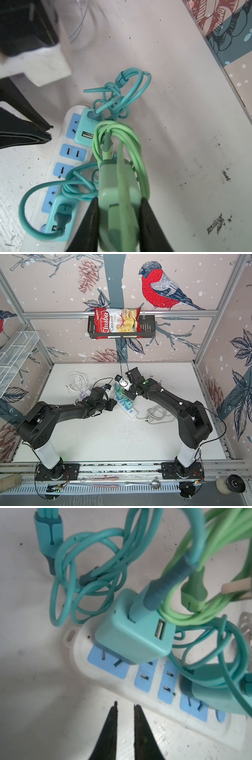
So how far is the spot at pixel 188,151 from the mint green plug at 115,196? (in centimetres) 24.5
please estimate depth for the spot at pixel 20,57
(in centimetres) 7.0
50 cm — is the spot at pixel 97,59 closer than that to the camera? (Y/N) Y
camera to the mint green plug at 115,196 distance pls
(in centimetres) 8.2
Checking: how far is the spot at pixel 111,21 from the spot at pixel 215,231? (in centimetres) 43.0
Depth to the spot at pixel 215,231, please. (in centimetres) 28.7
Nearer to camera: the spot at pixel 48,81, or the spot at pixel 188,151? spot at pixel 48,81
